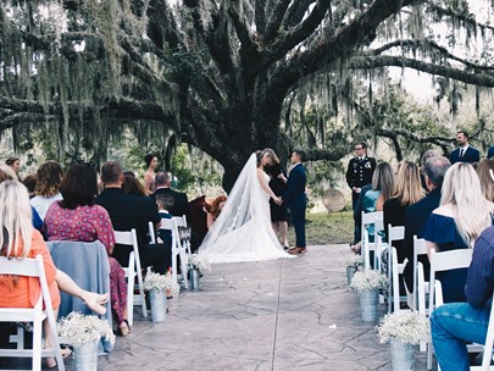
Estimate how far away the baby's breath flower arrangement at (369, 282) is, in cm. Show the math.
Edges: (350, 282), (389, 281)
Physical size ≈ 31.0 cm
Size in the image = √((389 − 350)² + (282 − 281)²) = 39 px
Focal length ≈ 830 px
Distance from the camera = focal length × physical size / size in the image = 830 × 31.0 / 39 = 659.7 cm
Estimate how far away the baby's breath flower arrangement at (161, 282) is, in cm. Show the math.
Edges: (143, 278), (179, 288)
Physical size ≈ 31.5 cm
Size in the image = √((179 − 143)² + (288 − 278)²) = 37 px
Distance from the camera = focal length × physical size / size in the image = 830 × 31.5 / 37 = 706.6 cm
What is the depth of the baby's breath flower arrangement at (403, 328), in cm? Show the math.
Edges: (377, 325), (430, 330)
Physical size ≈ 30.3 cm
Size in the image = √((430 − 377)² + (330 − 325)²) = 53 px
Distance from the camera = focal length × physical size / size in the image = 830 × 30.3 / 53 = 474.5 cm
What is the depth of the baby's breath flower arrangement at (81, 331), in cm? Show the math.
Edges: (58, 335), (109, 323)
Physical size ≈ 31.1 cm
Size in the image = √((109 − 58)² + (335 − 323)²) = 52 px
Distance from the camera = focal length × physical size / size in the image = 830 × 31.1 / 52 = 496.4 cm
